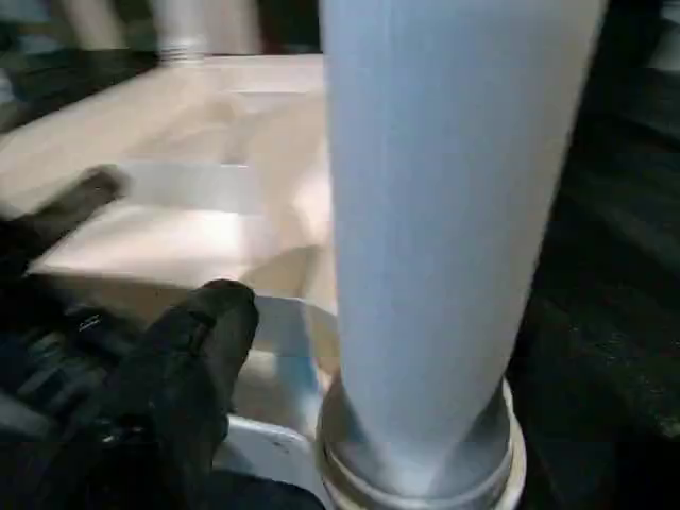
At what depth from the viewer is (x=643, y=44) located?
1.786 ft

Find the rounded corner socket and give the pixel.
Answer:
(413, 456)
